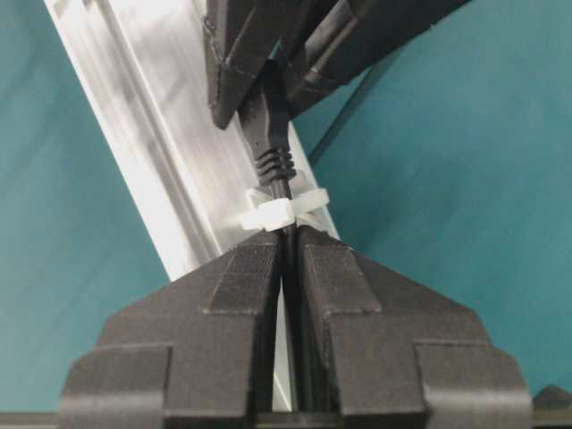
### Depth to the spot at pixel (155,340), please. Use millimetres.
77 mm

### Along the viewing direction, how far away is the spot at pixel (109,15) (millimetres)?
202 mm

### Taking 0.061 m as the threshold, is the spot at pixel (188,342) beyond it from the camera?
Yes

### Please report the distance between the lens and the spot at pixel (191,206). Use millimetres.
210 mm

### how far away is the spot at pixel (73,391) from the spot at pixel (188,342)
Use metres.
0.015 m

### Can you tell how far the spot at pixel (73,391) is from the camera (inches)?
2.7 in

